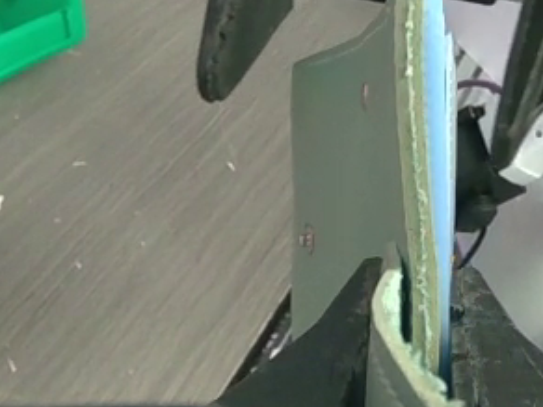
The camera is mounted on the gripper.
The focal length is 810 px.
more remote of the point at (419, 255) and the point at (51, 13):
The point at (51, 13)
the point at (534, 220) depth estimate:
34.3 in
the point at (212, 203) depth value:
25.2 in
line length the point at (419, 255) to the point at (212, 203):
20.7 in
